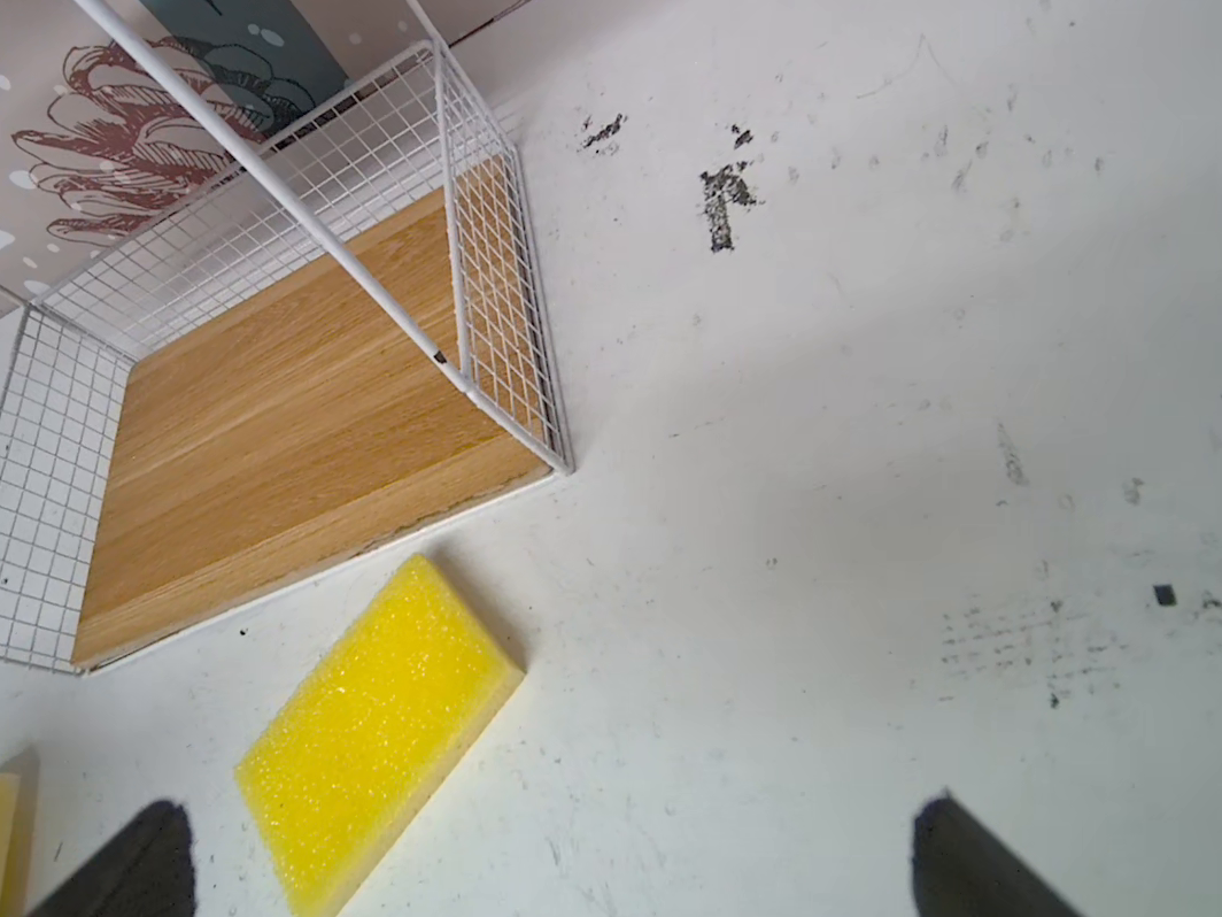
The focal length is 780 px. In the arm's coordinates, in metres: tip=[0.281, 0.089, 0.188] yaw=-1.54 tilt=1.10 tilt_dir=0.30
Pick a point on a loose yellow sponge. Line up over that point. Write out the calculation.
Loose yellow sponge: at (379, 732)
Spot straight below the gripper: (821, 884)
Offset right in the image ≈ -0.153 m
Offset up in the image ≈ 0.049 m
Image right, in the arm's axes = (cos(yaw), sin(yaw)) = (cos(-1.54), sin(-1.54)) = (0.031, -1.000)
Image up, in the arm's axes = (-sin(yaw), cos(yaw)) = (1.000, 0.031)
Move = offset right × image right + offset up × image up = -0.153 × (0.031, -1.000) + 0.049 × (1.000, 0.031) = (0.044, 0.155) m
New position = tip + move = (0.281, 0.089) + (0.044, 0.155) = (0.325, 0.244) m
Length of the move = √(0.044² + 0.155²) = 0.161 m
Lined up already (within 0.02 m)? 0.161 ≥ 0.02, so no
